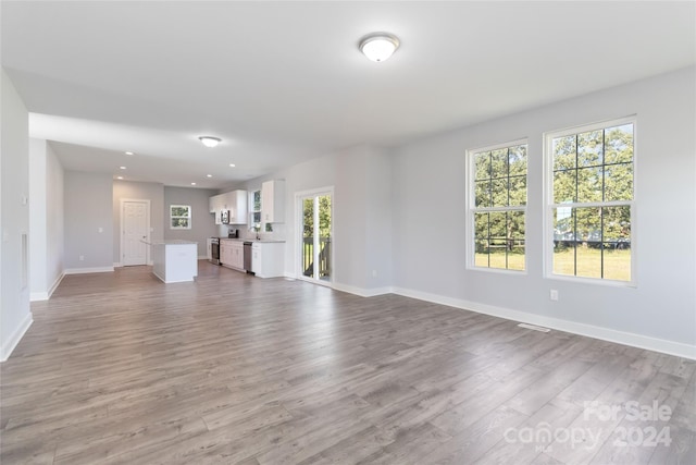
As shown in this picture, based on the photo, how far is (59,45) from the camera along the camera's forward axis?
105 inches

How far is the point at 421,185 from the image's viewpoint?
554 cm

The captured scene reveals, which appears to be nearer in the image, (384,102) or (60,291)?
(384,102)

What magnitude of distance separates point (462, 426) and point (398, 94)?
3.16 meters

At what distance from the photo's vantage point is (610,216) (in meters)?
3.61

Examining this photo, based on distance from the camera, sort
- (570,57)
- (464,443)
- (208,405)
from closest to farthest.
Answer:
(464,443)
(208,405)
(570,57)

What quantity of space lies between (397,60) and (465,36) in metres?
0.60

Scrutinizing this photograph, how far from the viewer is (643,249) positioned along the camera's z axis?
3318 millimetres

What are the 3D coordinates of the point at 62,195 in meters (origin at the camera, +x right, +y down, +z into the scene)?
(-6.82, -0.88, 7.94)

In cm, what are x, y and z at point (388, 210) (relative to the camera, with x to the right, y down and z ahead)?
(74, -40, 606)

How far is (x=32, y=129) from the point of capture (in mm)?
4953

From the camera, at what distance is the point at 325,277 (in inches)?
282

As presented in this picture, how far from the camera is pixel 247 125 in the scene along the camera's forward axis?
190 inches

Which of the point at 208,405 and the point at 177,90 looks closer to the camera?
the point at 208,405

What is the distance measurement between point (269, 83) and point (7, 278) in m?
3.16

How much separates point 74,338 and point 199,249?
29.6 feet

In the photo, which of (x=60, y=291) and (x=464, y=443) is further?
(x=60, y=291)

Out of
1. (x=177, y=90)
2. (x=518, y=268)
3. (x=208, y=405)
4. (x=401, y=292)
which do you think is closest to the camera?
(x=208, y=405)

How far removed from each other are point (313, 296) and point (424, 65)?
4024mm

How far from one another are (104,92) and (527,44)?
13.6ft

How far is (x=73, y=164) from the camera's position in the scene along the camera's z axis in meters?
7.62

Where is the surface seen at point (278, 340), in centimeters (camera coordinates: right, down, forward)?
(-73, 114, 352)

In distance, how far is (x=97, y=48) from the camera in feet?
8.84
